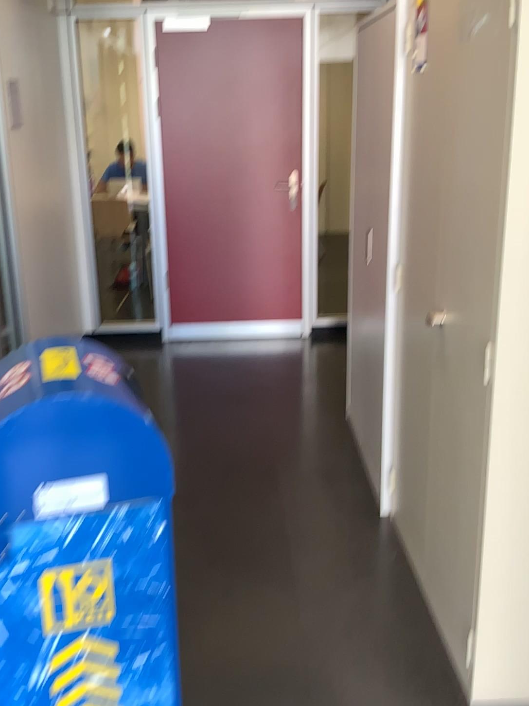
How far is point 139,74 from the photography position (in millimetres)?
3791

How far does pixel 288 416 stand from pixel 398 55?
213cm

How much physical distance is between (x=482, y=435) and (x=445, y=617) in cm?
61

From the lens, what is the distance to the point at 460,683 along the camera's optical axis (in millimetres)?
2131

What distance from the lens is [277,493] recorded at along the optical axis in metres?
3.33

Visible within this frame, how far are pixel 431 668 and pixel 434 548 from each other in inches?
14.1

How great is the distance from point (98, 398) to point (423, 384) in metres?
1.33

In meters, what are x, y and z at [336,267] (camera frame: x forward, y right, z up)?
(4.42, 0.41, 0.49)

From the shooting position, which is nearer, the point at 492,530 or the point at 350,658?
the point at 492,530

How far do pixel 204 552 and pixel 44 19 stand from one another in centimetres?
293

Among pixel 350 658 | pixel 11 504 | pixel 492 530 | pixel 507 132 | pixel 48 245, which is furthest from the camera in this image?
pixel 48 245

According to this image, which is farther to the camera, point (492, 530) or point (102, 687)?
point (492, 530)

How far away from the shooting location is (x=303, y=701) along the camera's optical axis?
7.11ft

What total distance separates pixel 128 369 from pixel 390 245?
99.0 inches

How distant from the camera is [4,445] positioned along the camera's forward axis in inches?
52.2

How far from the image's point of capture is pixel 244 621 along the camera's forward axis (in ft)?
8.22

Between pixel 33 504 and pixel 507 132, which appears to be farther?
pixel 507 132

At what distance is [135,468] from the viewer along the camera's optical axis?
1413 millimetres

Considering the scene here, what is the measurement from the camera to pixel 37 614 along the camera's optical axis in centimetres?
143

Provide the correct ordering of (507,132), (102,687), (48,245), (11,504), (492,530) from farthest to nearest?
(48,245), (492,530), (507,132), (102,687), (11,504)

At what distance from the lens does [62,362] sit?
1515mm

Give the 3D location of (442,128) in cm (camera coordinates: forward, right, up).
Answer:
(212, 48, 61)

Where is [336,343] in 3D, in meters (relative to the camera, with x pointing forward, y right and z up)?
(4.05, 0.37, 0.05)
